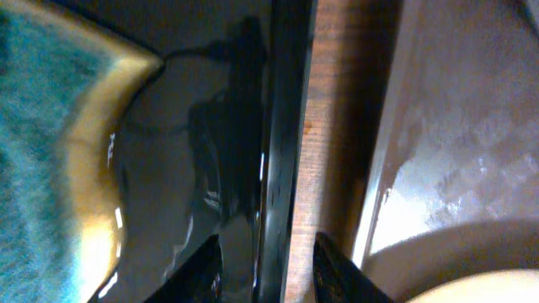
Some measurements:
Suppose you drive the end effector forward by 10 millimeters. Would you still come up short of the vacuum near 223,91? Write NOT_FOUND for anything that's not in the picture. NOT_FOUND
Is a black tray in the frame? Yes.
